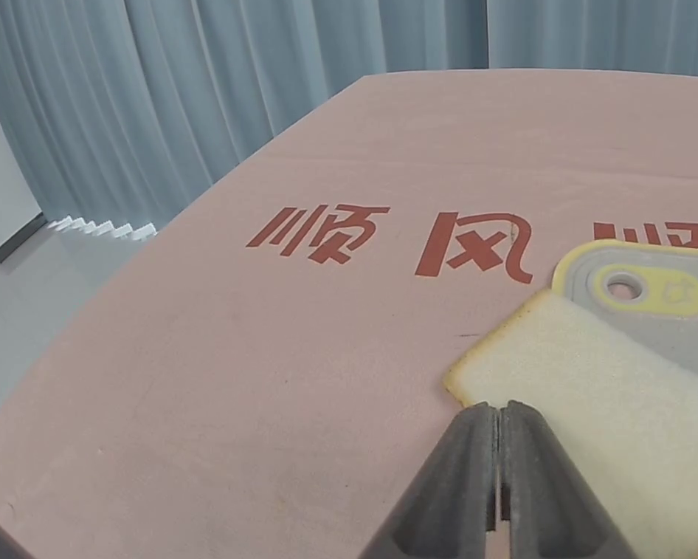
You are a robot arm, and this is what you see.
Give the depth of the spot at pixel (553, 402) relative to the camera. A rough figure will do. Answer in a sentence. Answer: The depth is 9 centimeters.
Tell me the depth offset from the spot at pixel (298, 533) to the spot at pixel (247, 66). A rough figure will do. Answer in a sentence. Answer: The spot at pixel (247, 66) sits 102 centimeters further back.
how far away is the spot at pixel (378, 387) from the camera in this shot
A rough figure will do. Tell me briefly. Answer: Approximately 12 centimeters.
Tell me whether the spot at pixel (365, 445) is closer to the camera than the spot at pixel (468, 275). Write 1 for yes and 0 for no. Answer: 1
